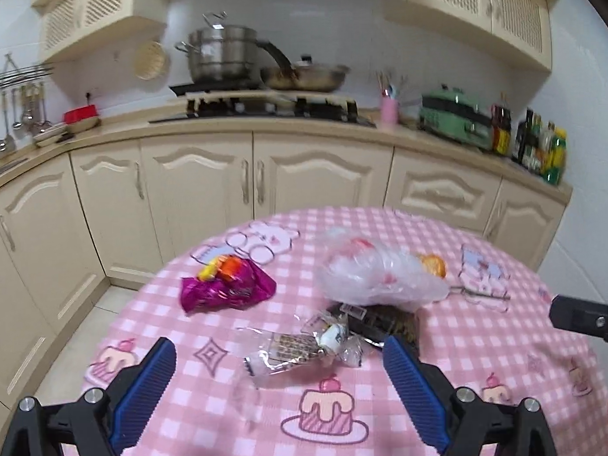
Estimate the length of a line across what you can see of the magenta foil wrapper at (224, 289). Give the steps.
True size ≈ 8.1 cm
Opposite edges: (181, 303), (269, 276)
Apparent size = √((269 − 181)² + (303 − 276)²) = 92 px
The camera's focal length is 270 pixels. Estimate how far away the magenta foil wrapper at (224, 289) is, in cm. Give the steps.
Depth = focal length × true size / apparent size = 270 × 8.1 / 92 = 23.8 cm
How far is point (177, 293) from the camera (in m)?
0.238
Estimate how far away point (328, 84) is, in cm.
76.7
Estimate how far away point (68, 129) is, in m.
1.032
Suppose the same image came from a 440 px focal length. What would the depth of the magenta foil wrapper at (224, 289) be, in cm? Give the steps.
Depth = focal length × true size / apparent size = 440 × 8.1 / 92 = 38.7 cm
